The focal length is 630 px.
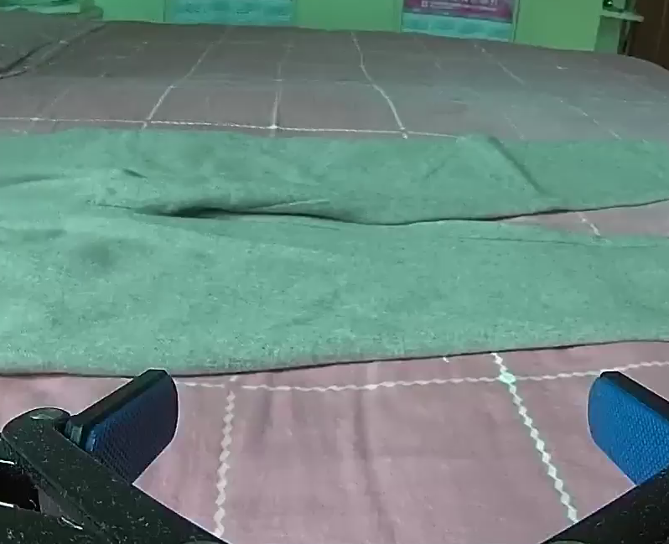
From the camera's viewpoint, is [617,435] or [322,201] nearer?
[617,435]

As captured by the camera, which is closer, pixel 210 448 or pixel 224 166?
pixel 210 448

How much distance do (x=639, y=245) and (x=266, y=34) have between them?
1047 mm

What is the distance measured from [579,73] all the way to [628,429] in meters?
1.237

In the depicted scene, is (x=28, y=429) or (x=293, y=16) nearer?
(x=28, y=429)

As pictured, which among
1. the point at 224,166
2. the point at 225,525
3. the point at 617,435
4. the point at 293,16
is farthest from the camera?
the point at 293,16

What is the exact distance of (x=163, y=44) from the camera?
1.152 metres

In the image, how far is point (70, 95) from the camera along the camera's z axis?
0.769 meters

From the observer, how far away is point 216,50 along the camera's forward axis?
111.1cm

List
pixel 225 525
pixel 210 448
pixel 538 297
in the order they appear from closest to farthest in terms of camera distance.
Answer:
pixel 225 525 < pixel 210 448 < pixel 538 297

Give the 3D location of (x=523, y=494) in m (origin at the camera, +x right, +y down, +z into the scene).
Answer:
(0.081, 0.099, 0.255)

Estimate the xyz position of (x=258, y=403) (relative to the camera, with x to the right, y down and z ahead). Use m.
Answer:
(-0.038, 0.066, 0.308)

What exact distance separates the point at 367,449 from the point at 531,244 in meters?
0.267

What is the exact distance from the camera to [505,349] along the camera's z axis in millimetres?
354

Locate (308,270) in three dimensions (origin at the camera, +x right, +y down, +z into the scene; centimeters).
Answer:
(-1.7, -0.1, 42.8)

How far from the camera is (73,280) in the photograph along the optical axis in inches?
15.35

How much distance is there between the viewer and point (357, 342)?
354 millimetres

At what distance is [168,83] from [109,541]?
2.872ft

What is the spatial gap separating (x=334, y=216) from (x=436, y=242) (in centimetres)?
8.6

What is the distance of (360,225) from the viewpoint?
0.498 meters

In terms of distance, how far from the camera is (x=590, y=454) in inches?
10.85

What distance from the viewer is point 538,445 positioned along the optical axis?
28.4 centimetres

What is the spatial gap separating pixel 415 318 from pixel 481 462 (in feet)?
0.401
